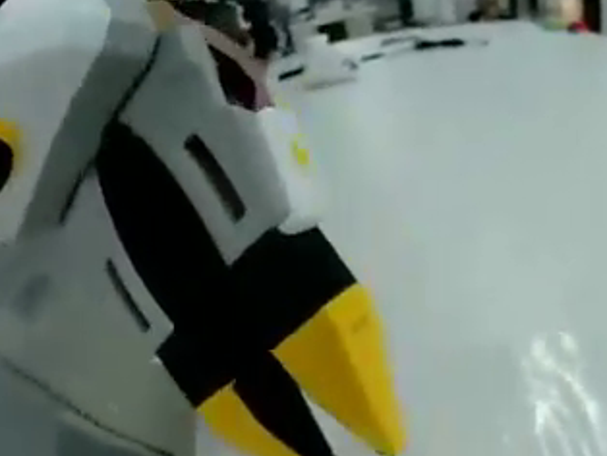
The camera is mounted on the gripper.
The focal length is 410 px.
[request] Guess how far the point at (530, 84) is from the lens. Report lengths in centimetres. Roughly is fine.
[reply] 61
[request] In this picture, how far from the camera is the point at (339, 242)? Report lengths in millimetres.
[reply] 333
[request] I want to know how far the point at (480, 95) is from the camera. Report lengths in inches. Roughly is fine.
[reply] 23
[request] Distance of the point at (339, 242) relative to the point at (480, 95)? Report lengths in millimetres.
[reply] 408
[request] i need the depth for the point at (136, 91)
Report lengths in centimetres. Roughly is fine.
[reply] 10
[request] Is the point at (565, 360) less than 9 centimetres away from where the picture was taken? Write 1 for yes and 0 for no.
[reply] 0
